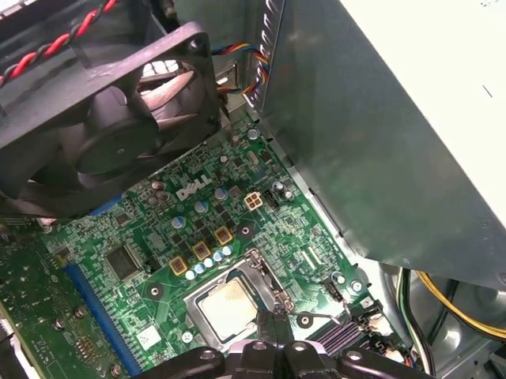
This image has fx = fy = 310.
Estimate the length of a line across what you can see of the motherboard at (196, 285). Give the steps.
Physical size ~ 18.3 cm
Opposite edges: (31, 357), (326, 229)
Size in pixels = sqrt((326 - 31)**2 + (357 - 229)**2) = 322 px
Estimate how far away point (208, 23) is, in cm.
14.2
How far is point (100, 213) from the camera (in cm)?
21.8
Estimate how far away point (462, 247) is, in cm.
10.9
